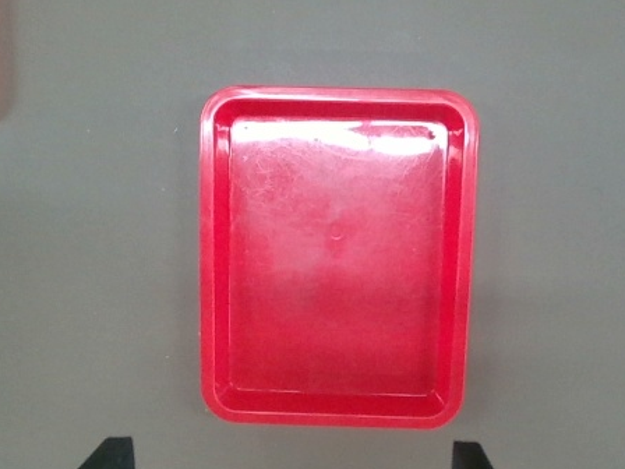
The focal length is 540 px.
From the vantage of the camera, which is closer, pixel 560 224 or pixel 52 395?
pixel 560 224

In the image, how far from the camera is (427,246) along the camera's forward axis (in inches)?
21.39

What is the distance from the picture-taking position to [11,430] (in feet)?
1.943

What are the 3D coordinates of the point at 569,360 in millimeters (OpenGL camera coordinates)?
(268, -132, -545)

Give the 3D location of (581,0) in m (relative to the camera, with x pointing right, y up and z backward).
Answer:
(0.259, 0.226, -0.517)

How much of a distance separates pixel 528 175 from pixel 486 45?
13.3cm

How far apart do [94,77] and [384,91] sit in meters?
0.291

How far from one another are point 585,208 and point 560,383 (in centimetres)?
18.3

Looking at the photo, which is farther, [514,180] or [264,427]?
[264,427]

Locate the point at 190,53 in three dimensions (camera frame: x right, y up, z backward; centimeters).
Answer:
(-12.1, 17.9, -54.6)

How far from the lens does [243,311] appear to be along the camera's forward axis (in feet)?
1.844

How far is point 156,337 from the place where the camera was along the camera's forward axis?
573 mm

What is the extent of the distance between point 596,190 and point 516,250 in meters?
0.098

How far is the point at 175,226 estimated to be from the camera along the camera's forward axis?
56.2 centimetres

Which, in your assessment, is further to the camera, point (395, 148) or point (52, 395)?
point (52, 395)

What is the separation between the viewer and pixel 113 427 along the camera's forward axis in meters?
0.584

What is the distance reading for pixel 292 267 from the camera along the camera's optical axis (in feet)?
1.819

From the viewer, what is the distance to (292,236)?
1.811 ft

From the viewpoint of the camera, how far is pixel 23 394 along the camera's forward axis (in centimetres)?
58.8

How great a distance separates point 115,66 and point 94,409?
0.361m

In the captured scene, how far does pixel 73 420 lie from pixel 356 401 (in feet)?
1.015
